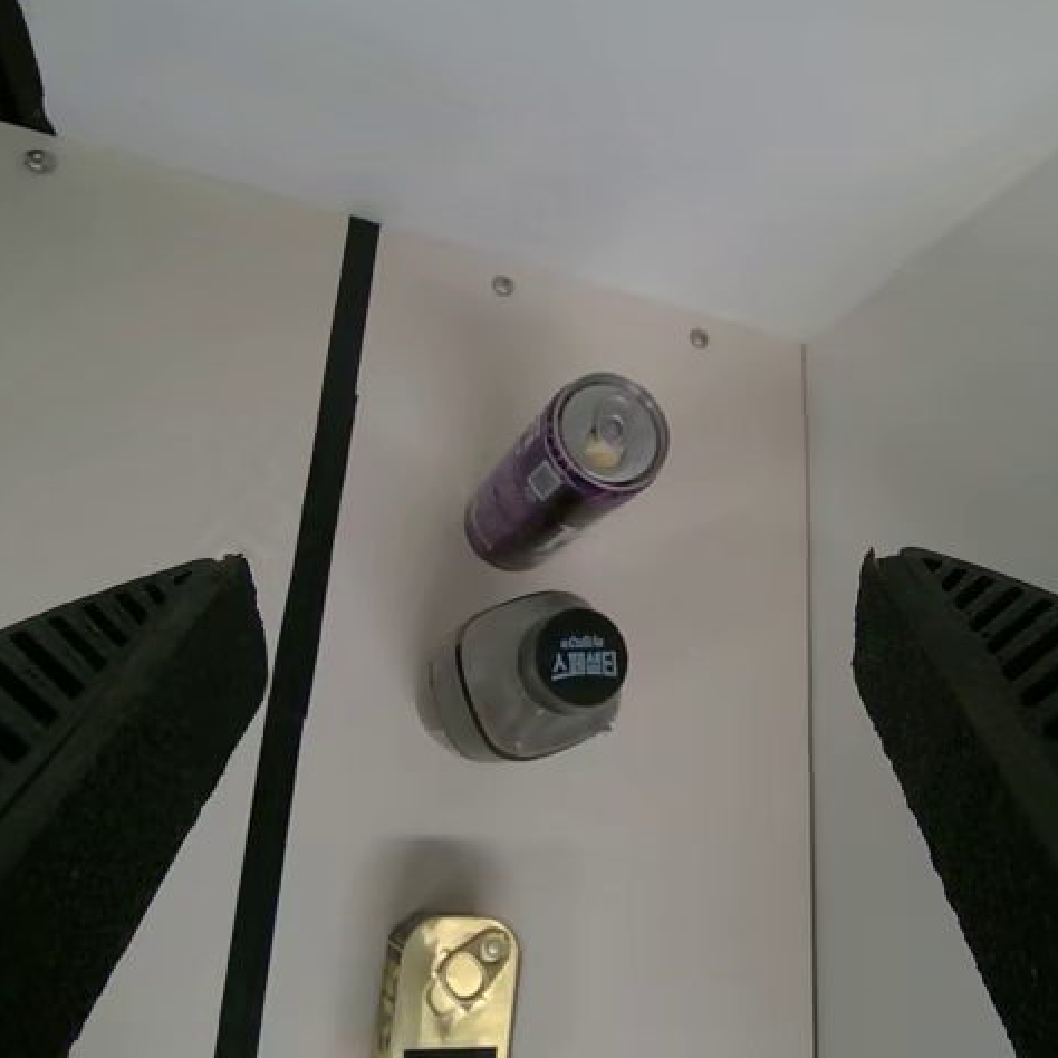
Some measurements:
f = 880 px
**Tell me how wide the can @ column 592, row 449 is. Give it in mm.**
Around 51 millimetres across.

